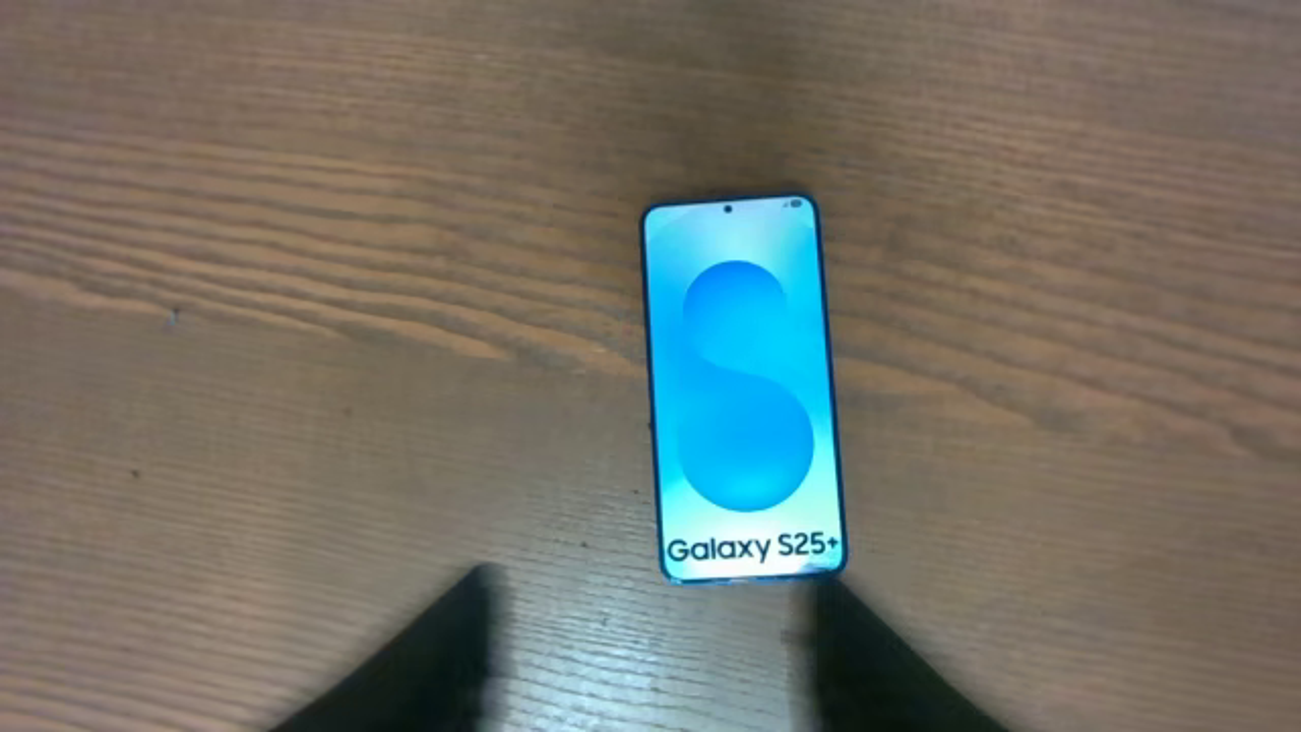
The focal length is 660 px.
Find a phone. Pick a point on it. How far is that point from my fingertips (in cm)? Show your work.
Where the fingertips would meet: at (648, 600), depth ≈ 9.5 cm
Phone: at (734, 291), depth ≈ 27.7 cm
Ahead = object depth - fingertip depth = 27.7 - 9.5 = 18.2 cm
Right of the fingertips ≈ 3.4 cm
Down from the fingertips ≈ -6.5 cm
Total distance = √(ahead² + right² + down²) = √(18.2² + 3.4² + (-6.5)²) = 19.6 cm
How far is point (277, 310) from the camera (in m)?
0.296
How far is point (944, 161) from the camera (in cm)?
28.8
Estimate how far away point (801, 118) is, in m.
0.293
